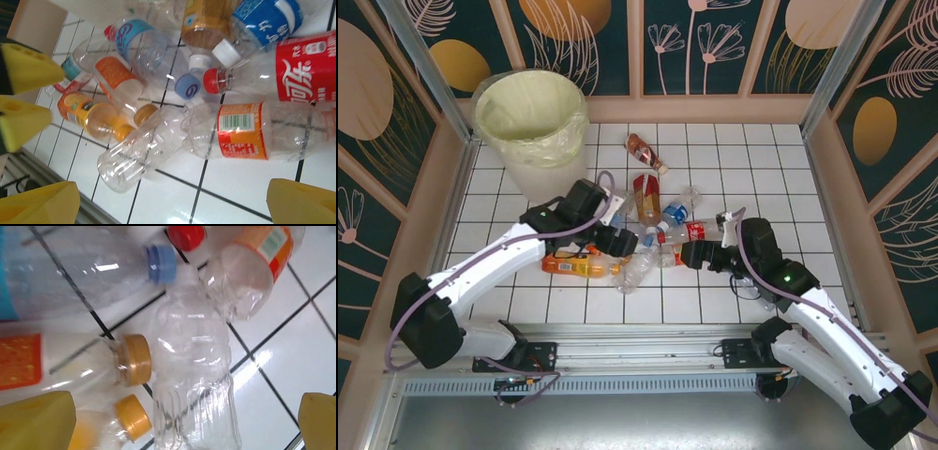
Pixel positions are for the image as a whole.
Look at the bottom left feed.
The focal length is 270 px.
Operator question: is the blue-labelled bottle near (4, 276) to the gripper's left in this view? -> yep
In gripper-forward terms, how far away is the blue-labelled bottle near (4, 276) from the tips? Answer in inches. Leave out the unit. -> 3.2
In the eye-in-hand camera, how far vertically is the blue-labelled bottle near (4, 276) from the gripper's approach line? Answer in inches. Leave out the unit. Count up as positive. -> 0.7
